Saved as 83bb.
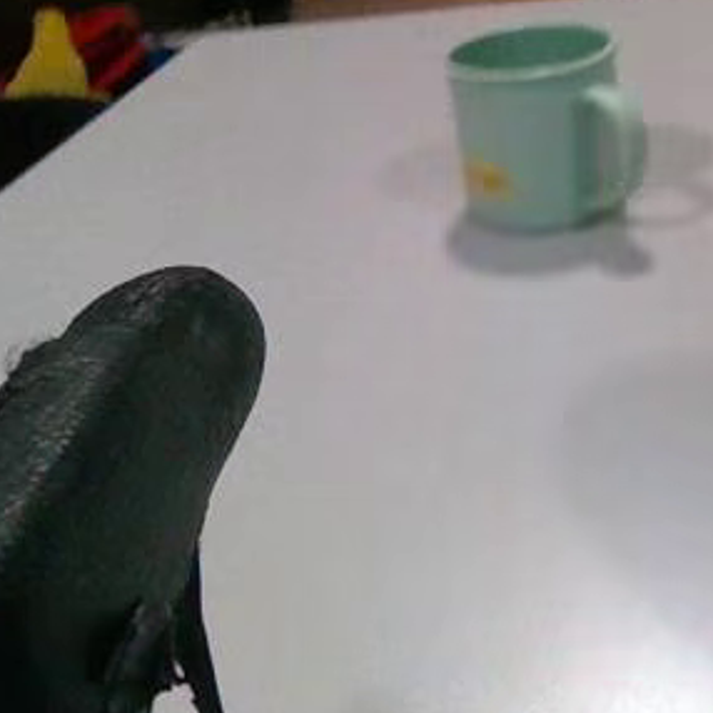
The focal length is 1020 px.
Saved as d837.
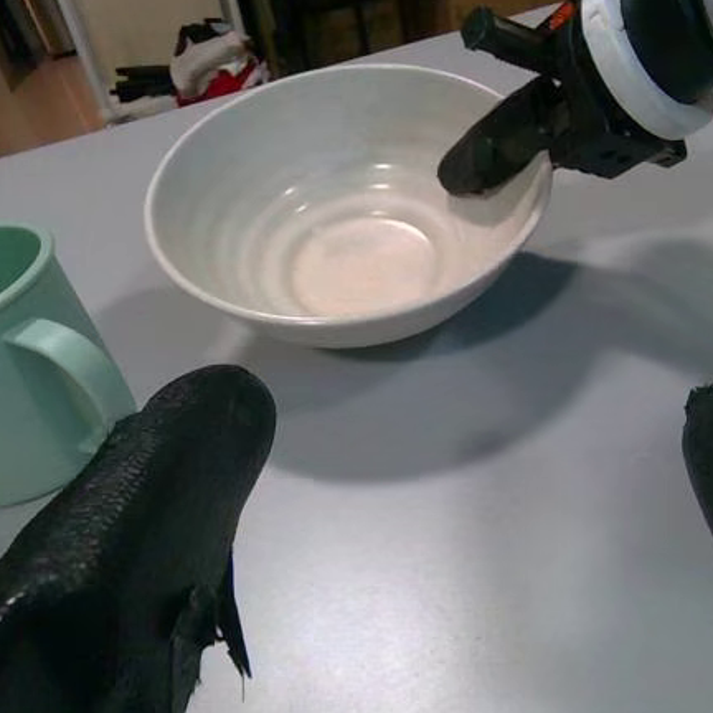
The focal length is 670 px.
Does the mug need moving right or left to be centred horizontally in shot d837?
right
